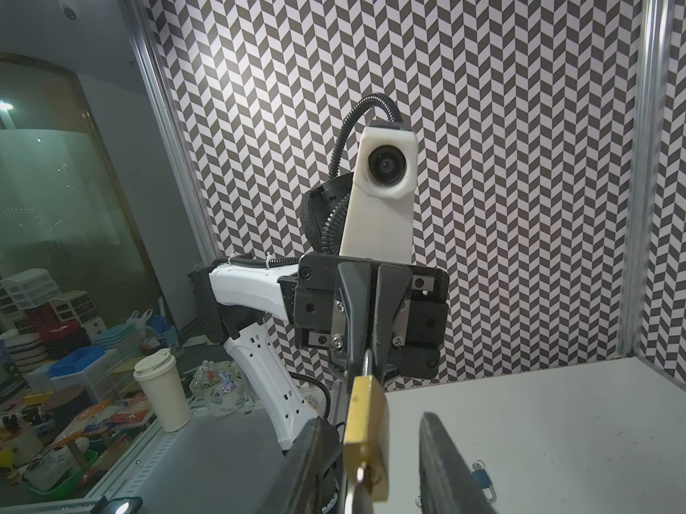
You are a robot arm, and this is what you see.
pixel 379,337 depth value: 127 mm
distance pixel 379,337 to pixel 615,300: 873 mm
pixel 615,300 z distance from camera: 675 mm
pixel 257,144 distance to camera: 663 mm
nearer item, pixel 368,177 vs pixel 480,260: pixel 368,177
pixel 256,148 depth estimate: 666 mm
pixel 549,97 camera distance: 585 mm
